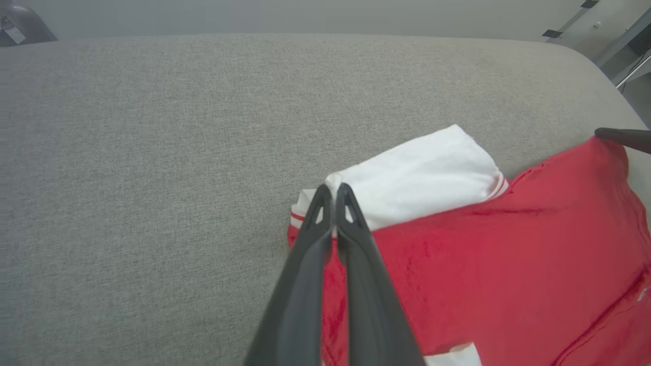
Prompt: Determine whether the surface at x=476, y=164 or the surface at x=197, y=154 is closer to the camera.
Response: surface at x=476, y=164

Prompt: Tell me the depth offset from the surface at x=380, y=190 to the surface at x=68, y=202. Give it in centimetres. Number only.
Response: 4.5

Prompt: Give the depth of the surface at x=142, y=180 relative to the camera. Give it in centimetres. Number only.
Response: 18.8

